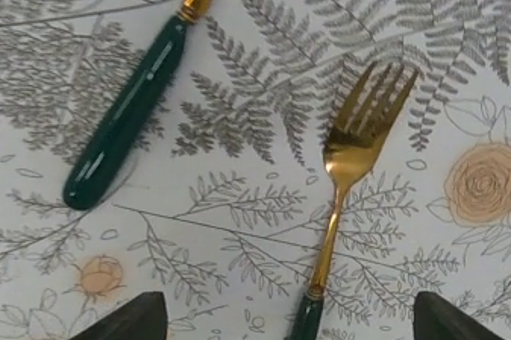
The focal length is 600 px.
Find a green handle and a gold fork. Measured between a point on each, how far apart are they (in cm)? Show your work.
Green handle: pixel (102, 160), depth: about 22.0 cm
Gold fork: pixel (361, 126), depth: about 24.4 cm
Difference across the image: about 10.0 cm
Depth difference = 24.4 - 22.0 = 2.4 cm
Total distance = sqrt(difference across the image^2 + depth difference^2) = sqrt(10.0^2 + 2.4^2) = 10.3 cm
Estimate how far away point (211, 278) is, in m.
0.263
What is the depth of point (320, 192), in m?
0.254
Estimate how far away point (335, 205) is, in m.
0.257
